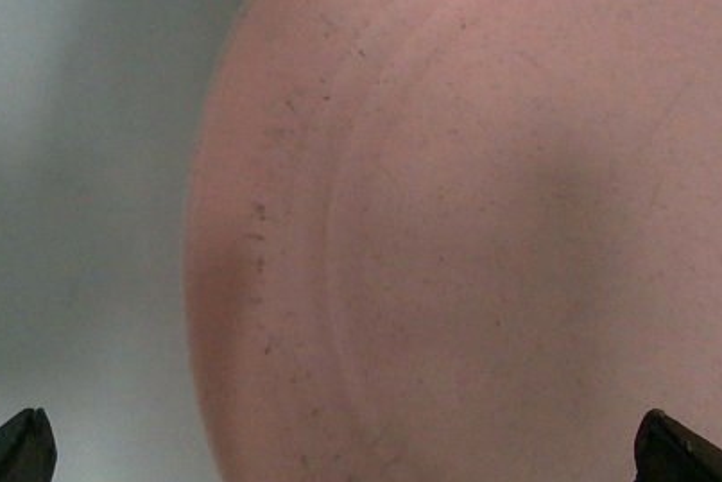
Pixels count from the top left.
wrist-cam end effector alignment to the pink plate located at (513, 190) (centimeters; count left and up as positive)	-4.7, 0.4
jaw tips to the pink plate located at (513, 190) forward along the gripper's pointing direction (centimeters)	7.0
